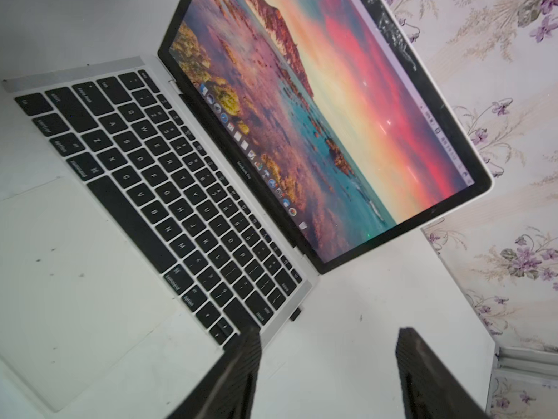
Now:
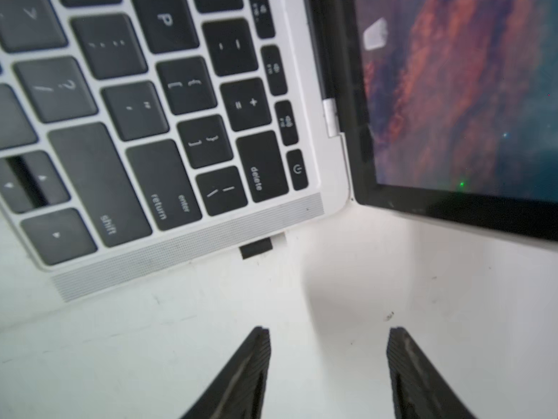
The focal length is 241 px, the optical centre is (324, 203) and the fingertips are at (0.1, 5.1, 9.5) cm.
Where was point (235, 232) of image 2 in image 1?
[286, 312]
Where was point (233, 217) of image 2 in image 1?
[283, 306]
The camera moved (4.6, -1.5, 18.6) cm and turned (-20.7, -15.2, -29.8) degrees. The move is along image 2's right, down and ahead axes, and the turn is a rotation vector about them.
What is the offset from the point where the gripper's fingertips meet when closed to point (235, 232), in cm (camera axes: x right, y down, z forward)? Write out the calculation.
In image 1: (286, 312)
Lens distortion: small
Corrected for the turn = (286, 312) rotated by (20.7, 15.2, 29.8) degrees = (326, 206)
Shift in x = 326 − 235 = 91 px
Pixels from centre = 326 − 324 = 2 px
Depth = (focal length × move right − pixels from centre × move ahead) / shift = (241 × 4.6 − 2 × 18.6) / 91 = (1108.6 − 37.2) / 91 = 1071.4 / 91 = 11.8 cm
Right of the camera = (x − centre x) × depth / focal length = (235 − 324) × 11.8 / 241 = -4.4 cm
Down from the camera = (y − centre y) × depth / focal length = (232 − 203) × 11.8 / 241 = 1.4 cm
Offset = (right, down, depth) − fingertips = (-4.4, 1.4, 11.8) − (0.1, 5.1, 9.5) = (-4.5, -3.7, 2.3) cm
Would the fingertips close on that exact spot? no
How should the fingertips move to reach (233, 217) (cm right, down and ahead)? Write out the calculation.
In image 1: (283, 306)
Lens distortion: small
Corrected for the turn = (283, 306) rotated by (20.7, 15.2, 29.8) degrees = (326, 200)
Shift in x = 326 − 233 = 93 px
Pixels from centre = 326 − 324 = 2 px
Depth = (focal length × move right − pixels from centre × move ahead) / shift = (241 × 4.6 − 2 × 18.6) / 93 = (1108.6 − 37.2) / 93 = 1071.4 / 93 = 11.5 cm
Right of the camera = (x − centre x) × depth / focal length = (233 − 324) × 11.5 / 241 = -4.3 cm
Down from the camera = (y − centre y) × depth / focal length = (217 − 203) × 11.5 / 241 = 0.7 cm
Offset = (right, down, depth) − fingertips = (-4.3, 0.7, 11.5) − (0.1, 5.1, 9.5) = (-4.4, -4.4, 2.0) cm
Would the fingertips close on that exact spot? no
